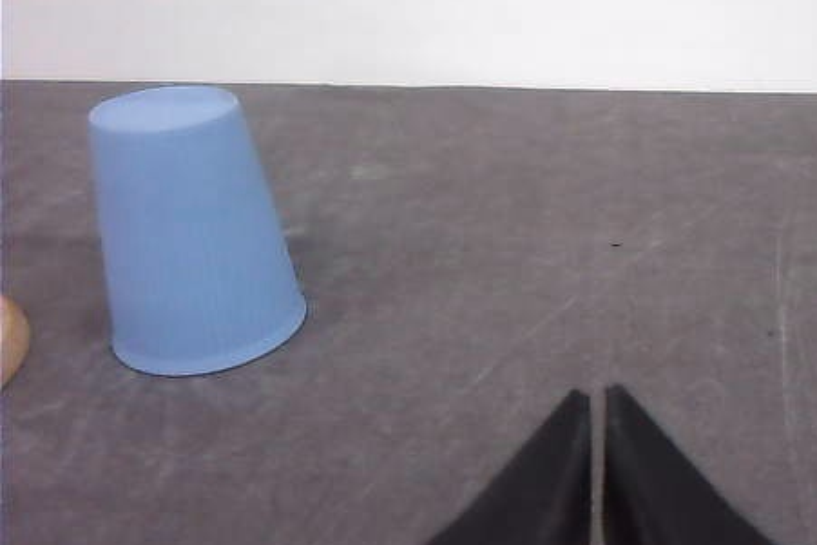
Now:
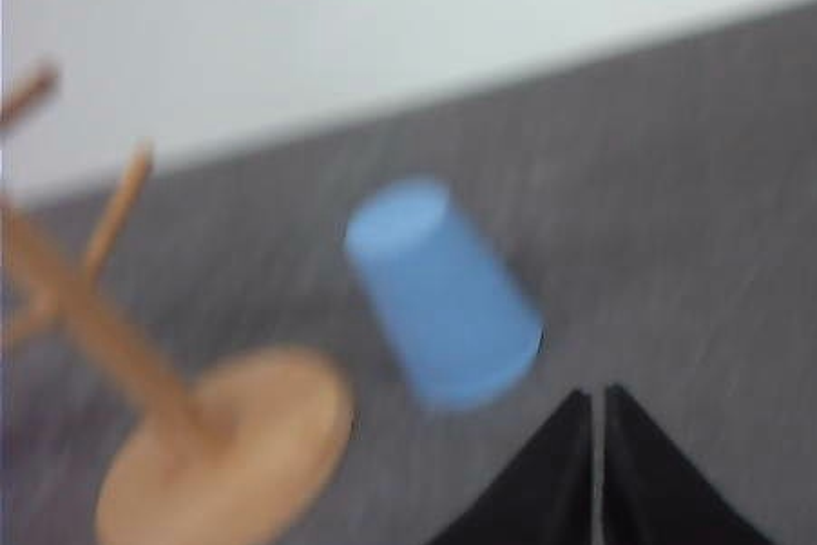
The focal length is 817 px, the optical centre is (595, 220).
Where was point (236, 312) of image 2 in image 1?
out of view
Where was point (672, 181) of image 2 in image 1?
[505, 207]
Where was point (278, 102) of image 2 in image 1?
[80, 40]
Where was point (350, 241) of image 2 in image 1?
[90, 120]
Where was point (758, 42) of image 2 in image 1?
[623, 116]
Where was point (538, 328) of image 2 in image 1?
[303, 310]
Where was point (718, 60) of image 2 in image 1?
[580, 121]
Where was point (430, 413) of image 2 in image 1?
[126, 375]
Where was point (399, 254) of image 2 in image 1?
[147, 141]
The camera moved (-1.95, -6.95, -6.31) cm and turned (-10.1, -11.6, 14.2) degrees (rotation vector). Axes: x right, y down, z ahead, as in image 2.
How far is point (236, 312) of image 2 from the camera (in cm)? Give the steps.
In image 1: out of view, so can't triangulate
Depth ≈ 60.1 cm
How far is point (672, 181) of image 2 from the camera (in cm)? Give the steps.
In image 1: (505, 207)
Lens distortion: small
Without the rotation = (505, 207) rotated by (10.1, 11.6, -14.2) degrees = (651, 65)
Disparity in y = 65 − 181 = -116 px
Pixels from centre = 65 − 220 = -155 px
Depth = (focal length × move down − pixels from centre × move ahead) / disparity = (817 × (-6.95) − (-155) × (-6.31)) / (-116) = (-5678.15 − 978.05) / (-116) = -6656.2 / (-116) = 57.4 cm
